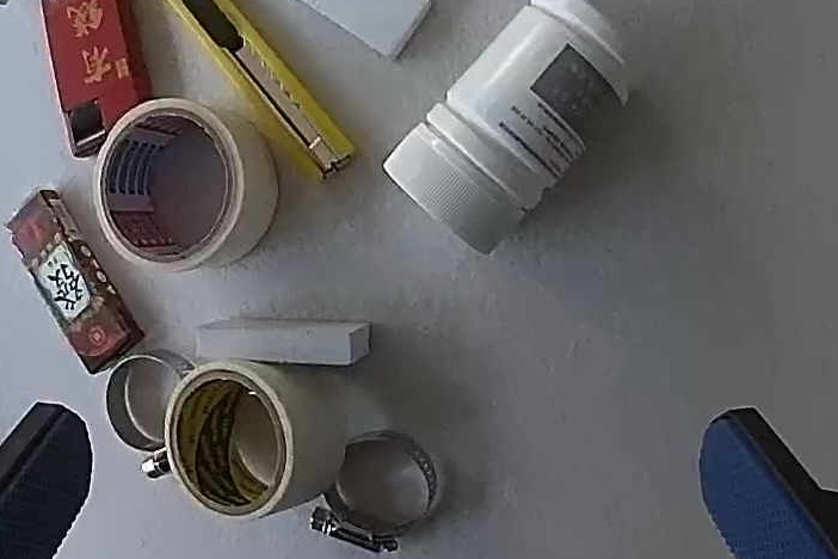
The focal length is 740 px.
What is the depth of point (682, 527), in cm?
20.4
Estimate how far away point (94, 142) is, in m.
0.238
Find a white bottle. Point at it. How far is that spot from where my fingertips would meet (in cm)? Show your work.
Where the fingertips would meet: pixel (397, 401), depth ≈ 12.9 cm
White bottle: pixel (510, 118), depth ≈ 18.4 cm
Ahead = object depth - fingertip depth = 18.4 - 12.9 = 5.5 cm
Right of the fingertips ≈ 2.9 cm
Down from the fingertips ≈ -5.7 cm
Distance = √(ahead² + right² + down²) = √(5.5² + 2.9² + (-5.7)²) = 8.4 cm
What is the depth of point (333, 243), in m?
0.229
